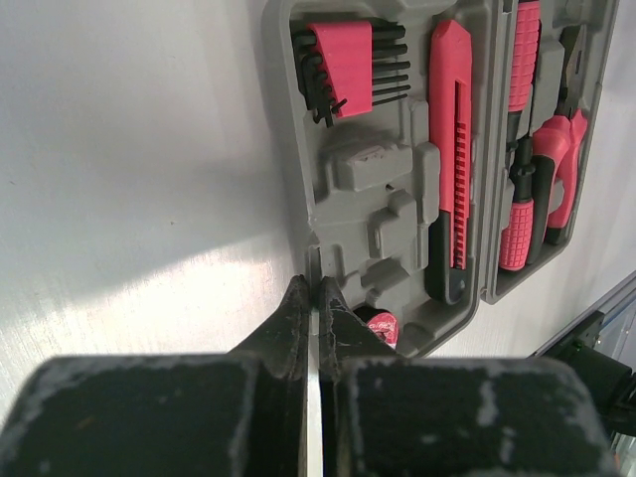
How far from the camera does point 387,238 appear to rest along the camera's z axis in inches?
7.49

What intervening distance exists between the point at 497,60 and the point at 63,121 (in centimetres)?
18.8

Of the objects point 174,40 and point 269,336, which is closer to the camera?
point 269,336

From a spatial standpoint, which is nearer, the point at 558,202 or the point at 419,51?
the point at 419,51

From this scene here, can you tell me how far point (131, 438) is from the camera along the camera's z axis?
1.19 inches

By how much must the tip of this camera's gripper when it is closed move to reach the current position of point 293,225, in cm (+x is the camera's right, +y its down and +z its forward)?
(-1.0, -2.5, 2.4)

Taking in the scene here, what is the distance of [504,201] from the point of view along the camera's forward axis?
0.248 m

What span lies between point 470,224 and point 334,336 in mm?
169

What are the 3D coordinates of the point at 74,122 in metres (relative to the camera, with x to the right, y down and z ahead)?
(-0.075, -0.035, 0.116)

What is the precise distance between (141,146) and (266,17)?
62 mm

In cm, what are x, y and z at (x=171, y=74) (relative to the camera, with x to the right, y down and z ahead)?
(-5.0, -5.5, 12.7)

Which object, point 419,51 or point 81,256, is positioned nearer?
point 81,256

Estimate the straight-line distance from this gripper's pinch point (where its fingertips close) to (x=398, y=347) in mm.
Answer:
108

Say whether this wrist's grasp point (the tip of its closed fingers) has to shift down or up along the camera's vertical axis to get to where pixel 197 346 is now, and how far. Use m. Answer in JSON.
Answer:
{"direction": "down", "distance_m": 0.028}

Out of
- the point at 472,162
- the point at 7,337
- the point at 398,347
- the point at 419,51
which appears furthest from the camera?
the point at 398,347

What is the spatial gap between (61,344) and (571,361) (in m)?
0.519

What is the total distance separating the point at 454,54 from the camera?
179 millimetres

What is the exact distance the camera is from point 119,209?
0.131m

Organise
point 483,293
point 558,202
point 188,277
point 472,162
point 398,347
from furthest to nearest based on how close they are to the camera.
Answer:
point 558,202
point 483,293
point 398,347
point 472,162
point 188,277

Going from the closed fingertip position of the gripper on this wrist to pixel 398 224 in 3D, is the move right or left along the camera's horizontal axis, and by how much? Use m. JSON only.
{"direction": "right", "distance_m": 0.041}

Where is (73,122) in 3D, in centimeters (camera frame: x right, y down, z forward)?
(-7.5, -3.5, 11.6)

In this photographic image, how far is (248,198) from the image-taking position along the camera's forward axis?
0.159 m

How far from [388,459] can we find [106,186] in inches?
5.04

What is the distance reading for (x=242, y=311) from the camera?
17.6cm

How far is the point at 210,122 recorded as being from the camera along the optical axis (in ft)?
0.459

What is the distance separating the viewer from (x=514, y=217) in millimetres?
260

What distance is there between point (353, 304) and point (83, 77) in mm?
149
